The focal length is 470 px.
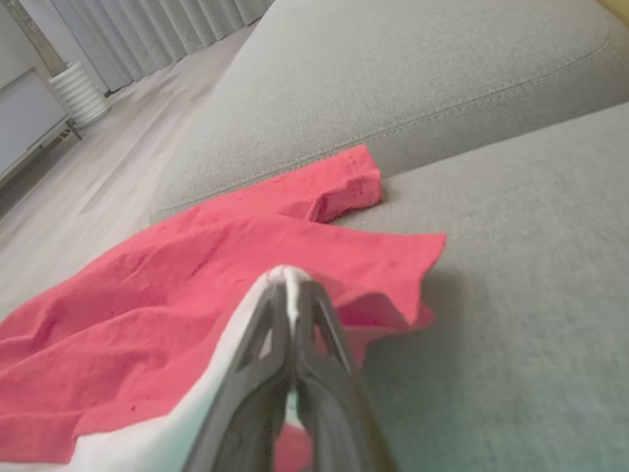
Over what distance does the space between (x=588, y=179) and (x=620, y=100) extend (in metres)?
0.252

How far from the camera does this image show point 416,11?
596 mm

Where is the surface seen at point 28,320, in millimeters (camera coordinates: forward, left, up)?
(263, 168, -49)

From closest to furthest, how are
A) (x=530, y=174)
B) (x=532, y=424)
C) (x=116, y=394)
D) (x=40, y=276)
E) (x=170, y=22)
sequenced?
1. (x=532, y=424)
2. (x=116, y=394)
3. (x=530, y=174)
4. (x=40, y=276)
5. (x=170, y=22)

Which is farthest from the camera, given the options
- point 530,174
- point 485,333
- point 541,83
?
point 541,83

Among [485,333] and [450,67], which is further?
[450,67]

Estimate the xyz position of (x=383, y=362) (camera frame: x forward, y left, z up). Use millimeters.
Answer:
(180, -27, -49)

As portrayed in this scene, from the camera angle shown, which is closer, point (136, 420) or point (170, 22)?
point (136, 420)

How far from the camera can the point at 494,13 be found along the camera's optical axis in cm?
51.2

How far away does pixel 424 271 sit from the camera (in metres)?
0.184

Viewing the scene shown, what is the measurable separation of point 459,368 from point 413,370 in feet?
0.053

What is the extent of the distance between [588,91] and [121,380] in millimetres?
428

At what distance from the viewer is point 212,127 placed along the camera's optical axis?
1.995 feet

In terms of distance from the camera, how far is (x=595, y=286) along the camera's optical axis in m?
0.170

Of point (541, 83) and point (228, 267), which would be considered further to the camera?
point (541, 83)

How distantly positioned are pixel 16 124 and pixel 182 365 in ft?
9.591

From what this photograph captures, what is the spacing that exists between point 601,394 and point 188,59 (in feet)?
12.524

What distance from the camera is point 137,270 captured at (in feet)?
0.845

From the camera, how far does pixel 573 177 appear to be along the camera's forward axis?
229 millimetres

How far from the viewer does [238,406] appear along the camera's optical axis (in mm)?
71

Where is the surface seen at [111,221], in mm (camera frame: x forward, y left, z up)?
(1579, 696, 50)

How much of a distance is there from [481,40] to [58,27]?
3.943 metres

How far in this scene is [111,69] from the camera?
3.856m
